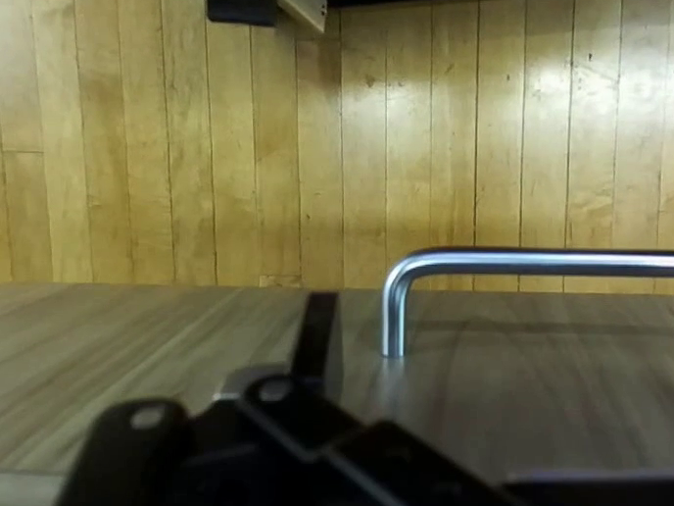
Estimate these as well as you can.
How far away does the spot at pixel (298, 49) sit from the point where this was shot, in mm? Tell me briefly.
The camera sees the spot at pixel (298, 49) at a depth of 866 millimetres.

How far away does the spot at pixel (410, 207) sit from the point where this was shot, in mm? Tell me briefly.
The camera sees the spot at pixel (410, 207) at a depth of 881 millimetres.

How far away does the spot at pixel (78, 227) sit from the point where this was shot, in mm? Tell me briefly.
The camera sees the spot at pixel (78, 227) at a depth of 942 millimetres.

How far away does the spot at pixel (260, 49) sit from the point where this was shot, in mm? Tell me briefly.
The camera sees the spot at pixel (260, 49) at a depth of 871 millimetres.

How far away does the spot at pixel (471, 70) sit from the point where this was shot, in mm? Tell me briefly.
The camera sees the spot at pixel (471, 70) at a depth of 843 millimetres.

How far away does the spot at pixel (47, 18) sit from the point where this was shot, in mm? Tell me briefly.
The camera sees the spot at pixel (47, 18) at a depth of 900 millimetres.

